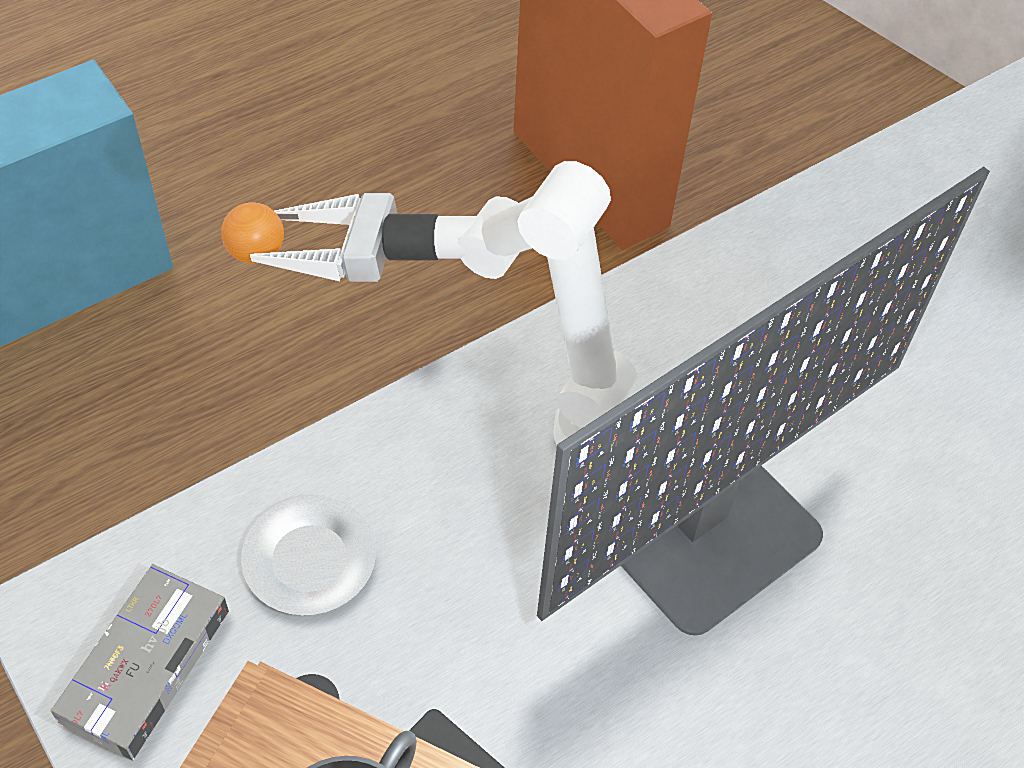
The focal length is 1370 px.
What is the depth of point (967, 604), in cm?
155.3
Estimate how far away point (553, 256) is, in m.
1.38
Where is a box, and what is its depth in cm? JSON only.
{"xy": [141, 661], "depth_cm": 143.8}
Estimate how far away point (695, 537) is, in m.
1.57
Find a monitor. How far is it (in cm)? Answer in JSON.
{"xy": [736, 430], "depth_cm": 136.5}
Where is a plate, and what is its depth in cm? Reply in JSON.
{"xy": [308, 555], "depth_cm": 155.3}
